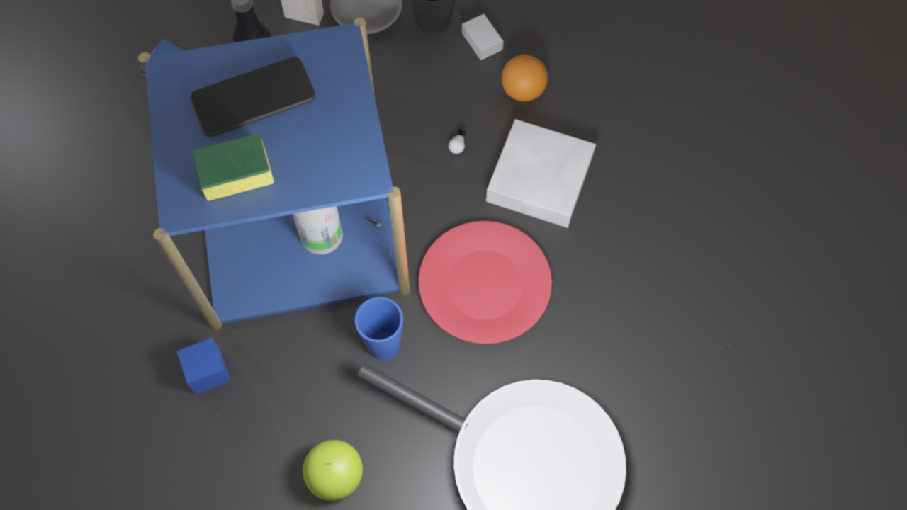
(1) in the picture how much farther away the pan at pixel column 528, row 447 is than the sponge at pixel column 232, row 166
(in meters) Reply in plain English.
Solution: The pan at pixel column 528, row 447 is 0.21 meters farther back.
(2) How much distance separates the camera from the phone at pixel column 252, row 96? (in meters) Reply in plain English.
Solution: 1.30 meters from the camera.
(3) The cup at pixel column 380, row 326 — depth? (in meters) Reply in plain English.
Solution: It's 1.49 meters away.
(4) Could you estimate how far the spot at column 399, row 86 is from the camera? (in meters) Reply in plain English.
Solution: Depth: 1.70 meters.
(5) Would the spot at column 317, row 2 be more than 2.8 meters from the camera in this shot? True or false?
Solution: false
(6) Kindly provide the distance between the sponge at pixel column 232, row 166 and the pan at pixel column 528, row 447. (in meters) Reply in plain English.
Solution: About 0.58 meters.
